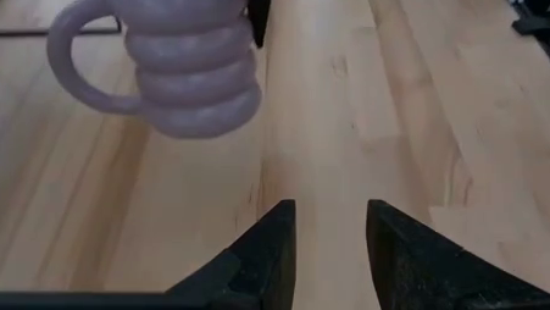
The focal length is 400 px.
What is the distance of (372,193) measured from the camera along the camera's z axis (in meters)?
0.33

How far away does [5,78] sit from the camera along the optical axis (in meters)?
0.45

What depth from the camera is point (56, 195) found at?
348mm

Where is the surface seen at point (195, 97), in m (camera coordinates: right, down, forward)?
(-0.050, -0.037, 0.255)

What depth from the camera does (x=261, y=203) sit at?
33.3 centimetres

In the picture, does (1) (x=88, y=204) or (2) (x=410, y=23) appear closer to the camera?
(1) (x=88, y=204)

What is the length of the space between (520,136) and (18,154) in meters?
0.48

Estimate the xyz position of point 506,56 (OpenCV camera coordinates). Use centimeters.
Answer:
(27.5, -11.7, 44.8)

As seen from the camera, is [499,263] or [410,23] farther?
[410,23]

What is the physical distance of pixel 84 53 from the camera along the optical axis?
0.48 meters

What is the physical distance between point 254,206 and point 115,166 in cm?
13.6

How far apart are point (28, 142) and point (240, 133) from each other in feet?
0.66

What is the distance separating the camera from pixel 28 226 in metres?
0.33

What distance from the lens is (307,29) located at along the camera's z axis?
49.5 centimetres

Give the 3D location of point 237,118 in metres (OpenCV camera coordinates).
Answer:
(-0.025, -0.025, 0.274)

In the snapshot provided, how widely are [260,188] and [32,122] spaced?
246mm

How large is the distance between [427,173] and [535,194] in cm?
9.3

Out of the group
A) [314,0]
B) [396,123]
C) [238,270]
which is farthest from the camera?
[314,0]

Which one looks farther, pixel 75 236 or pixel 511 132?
pixel 511 132

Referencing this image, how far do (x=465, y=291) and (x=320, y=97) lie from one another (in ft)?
1.20

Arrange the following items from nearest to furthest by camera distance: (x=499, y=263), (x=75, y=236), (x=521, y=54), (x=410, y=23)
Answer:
1. (x=499, y=263)
2. (x=75, y=236)
3. (x=521, y=54)
4. (x=410, y=23)

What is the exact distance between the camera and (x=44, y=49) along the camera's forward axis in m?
0.49

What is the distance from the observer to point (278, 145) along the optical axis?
0.37 metres
